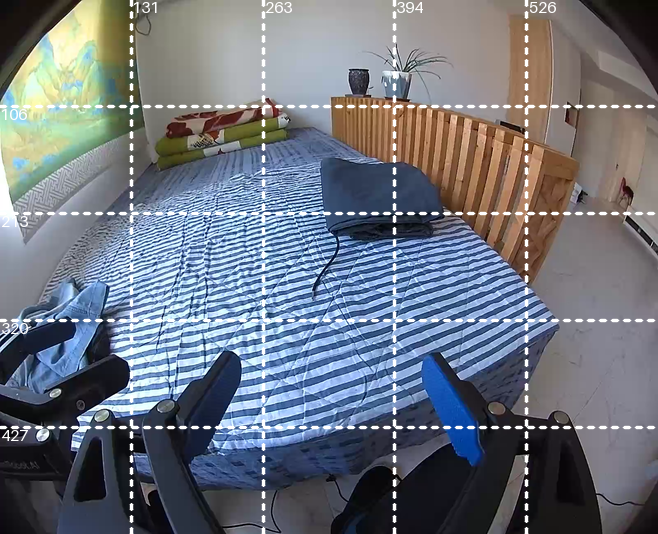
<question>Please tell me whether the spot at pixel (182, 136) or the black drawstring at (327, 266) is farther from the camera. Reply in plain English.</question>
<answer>Given the spot at pixel (182, 136) and the black drawstring at (327, 266), the farther one from the lens is the spot at pixel (182, 136).</answer>
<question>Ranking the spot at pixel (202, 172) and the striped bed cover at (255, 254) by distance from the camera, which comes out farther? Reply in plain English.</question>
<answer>From the camera's viewpoint, the farther of the spot at pixel (202, 172) and the striped bed cover at (255, 254) is the spot at pixel (202, 172).</answer>
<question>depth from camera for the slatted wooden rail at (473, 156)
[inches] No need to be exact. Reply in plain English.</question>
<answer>The camera is separated from the slatted wooden rail at (473, 156) by 20 inches.</answer>
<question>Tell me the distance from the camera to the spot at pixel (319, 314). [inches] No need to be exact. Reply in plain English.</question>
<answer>The estimated depth of the spot at pixel (319, 314) from the camera is 15 inches.</answer>
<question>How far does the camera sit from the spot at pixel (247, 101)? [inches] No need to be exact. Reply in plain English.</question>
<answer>The camera depth at the spot at pixel (247, 101) is 59 inches.</answer>
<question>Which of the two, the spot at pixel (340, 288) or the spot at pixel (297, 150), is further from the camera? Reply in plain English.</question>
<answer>Of the two, the spot at pixel (340, 288) and the spot at pixel (297, 150), the farther is the spot at pixel (297, 150).</answer>
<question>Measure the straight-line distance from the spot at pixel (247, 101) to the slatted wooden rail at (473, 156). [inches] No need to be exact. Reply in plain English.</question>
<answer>Measured in 3D, the distance from the spot at pixel (247, 101) to the slatted wooden rail at (473, 156) is 69 inches.</answer>
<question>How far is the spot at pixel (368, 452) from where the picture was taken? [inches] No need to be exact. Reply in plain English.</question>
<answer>The camera sees the spot at pixel (368, 452) at a depth of 13 inches.</answer>
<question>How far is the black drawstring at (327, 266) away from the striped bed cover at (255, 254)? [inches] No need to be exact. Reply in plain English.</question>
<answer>The straight-line distance between the black drawstring at (327, 266) and the striped bed cover at (255, 254) is 6 inches.</answer>
